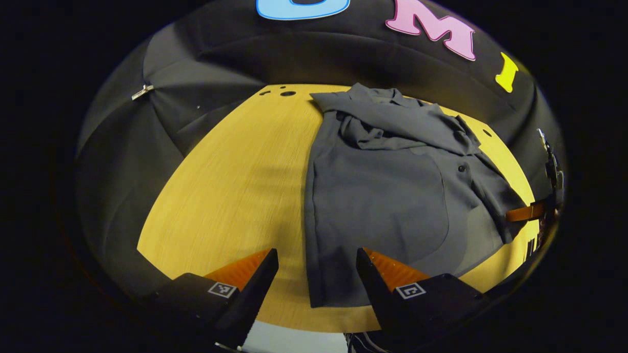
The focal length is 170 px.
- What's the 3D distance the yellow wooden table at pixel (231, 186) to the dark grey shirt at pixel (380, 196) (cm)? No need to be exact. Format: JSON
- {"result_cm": 22}
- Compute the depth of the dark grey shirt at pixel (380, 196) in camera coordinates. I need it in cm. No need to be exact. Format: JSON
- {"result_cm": 21}
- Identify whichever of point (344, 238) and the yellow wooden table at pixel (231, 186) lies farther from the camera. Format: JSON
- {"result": "yellow wooden table at pixel (231, 186)"}
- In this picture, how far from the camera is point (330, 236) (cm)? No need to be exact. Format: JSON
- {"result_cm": 18}
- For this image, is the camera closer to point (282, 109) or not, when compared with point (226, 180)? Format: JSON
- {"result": false}
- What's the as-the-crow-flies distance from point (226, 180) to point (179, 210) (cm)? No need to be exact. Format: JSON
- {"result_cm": 11}
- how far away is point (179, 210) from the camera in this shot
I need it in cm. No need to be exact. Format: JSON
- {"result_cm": 20}
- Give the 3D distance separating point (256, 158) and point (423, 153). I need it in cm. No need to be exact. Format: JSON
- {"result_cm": 31}
